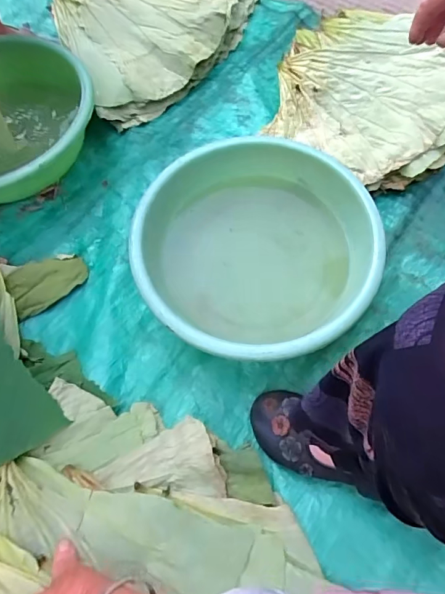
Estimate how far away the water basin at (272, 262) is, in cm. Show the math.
Endpoints: (128, 248), (386, 248)
Real size ~ 37.6 cm
Size in pixels = 386 - 128 = 258 px
Focal length ~ 430 px
Depth = focal length * real size / size in pixels = 430 * 37.6 / 258 = 62.7 cm
